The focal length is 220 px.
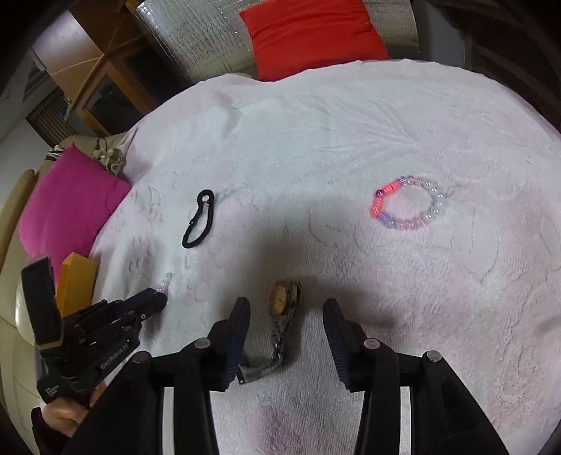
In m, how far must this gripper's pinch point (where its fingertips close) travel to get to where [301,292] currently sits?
0.022

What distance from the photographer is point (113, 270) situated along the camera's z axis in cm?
28.4

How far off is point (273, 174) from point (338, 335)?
0.171 m

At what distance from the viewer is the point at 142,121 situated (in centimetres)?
50.1

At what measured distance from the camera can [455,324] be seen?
0.096m

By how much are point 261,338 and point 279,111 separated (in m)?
0.313

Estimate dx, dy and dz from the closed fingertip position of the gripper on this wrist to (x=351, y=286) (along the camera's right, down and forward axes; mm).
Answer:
(43, -10, 7)

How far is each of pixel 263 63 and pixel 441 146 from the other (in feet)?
1.975

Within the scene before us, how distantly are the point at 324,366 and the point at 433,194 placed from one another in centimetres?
14.7

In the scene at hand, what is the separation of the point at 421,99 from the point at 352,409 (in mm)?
348

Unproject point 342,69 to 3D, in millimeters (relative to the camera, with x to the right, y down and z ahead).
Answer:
(120, -365, 321)

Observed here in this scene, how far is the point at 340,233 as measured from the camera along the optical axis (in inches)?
6.09

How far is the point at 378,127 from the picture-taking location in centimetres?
19.3

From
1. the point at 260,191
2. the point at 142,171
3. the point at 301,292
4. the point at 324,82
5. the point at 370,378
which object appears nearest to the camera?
the point at 370,378

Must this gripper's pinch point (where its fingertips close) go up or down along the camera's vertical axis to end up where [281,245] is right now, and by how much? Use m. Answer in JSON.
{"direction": "up", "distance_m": 0.037}

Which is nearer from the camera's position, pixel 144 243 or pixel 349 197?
pixel 349 197

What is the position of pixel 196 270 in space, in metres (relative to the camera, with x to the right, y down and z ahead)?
(-0.087, 0.024, 0.201)

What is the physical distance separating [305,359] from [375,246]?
0.089m

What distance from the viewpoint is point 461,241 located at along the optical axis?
0.374 ft

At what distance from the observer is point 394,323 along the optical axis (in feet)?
0.375

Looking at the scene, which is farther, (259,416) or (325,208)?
(325,208)

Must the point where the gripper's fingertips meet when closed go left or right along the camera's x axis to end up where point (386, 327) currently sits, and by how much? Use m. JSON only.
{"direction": "right", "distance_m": 0.062}

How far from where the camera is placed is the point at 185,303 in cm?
18.9

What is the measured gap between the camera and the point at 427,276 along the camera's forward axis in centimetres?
11.7

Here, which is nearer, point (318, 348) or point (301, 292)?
point (318, 348)

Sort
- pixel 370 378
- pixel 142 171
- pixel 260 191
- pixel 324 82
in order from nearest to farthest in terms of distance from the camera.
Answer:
pixel 370 378 → pixel 260 191 → pixel 324 82 → pixel 142 171

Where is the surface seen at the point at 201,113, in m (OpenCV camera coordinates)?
(-0.186, -0.299, 0.391)
